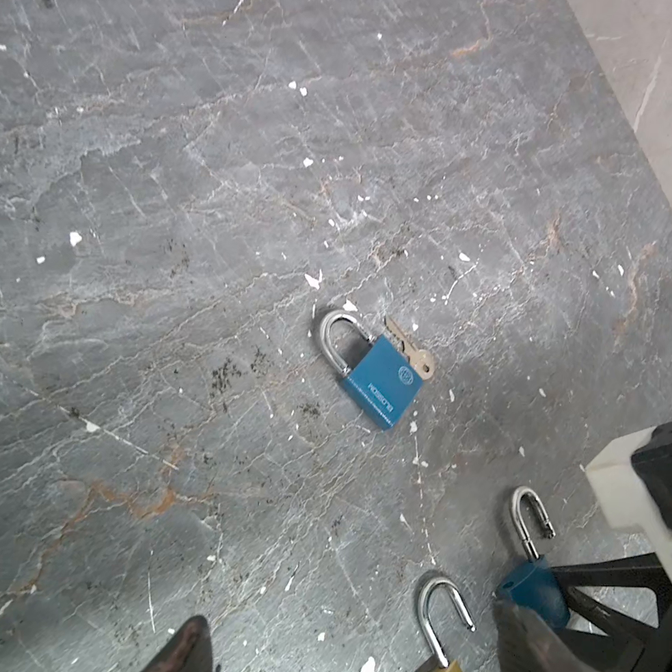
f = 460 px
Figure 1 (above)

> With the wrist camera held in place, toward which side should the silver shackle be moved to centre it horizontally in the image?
left
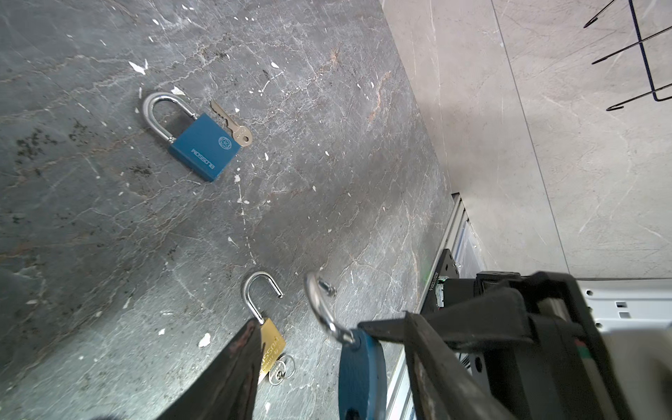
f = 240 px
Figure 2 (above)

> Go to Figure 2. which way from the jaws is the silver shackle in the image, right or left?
left
